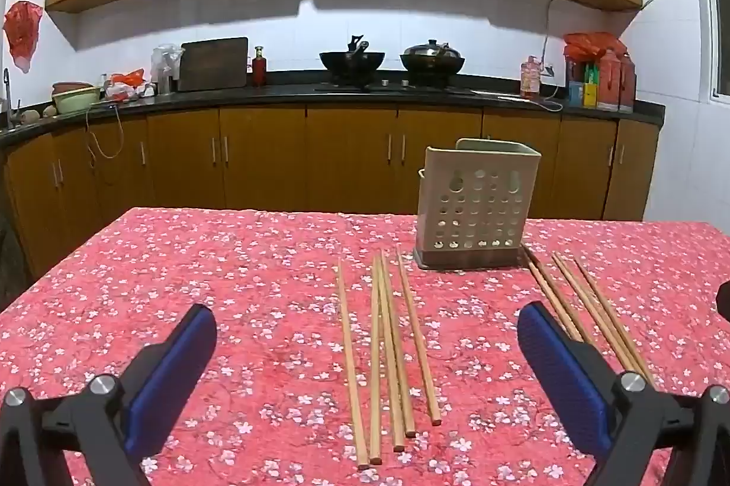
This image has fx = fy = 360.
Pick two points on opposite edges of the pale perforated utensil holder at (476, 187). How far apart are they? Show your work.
Physical span ~ 15.6 cm
Opposite edges: (473, 268), (482, 139)
Span in the image = sqrt((482 - 473)**2 + (268 - 139)**2) = 129 px
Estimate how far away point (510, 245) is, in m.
0.417
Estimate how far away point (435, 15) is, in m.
1.835
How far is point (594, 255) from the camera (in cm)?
44.8
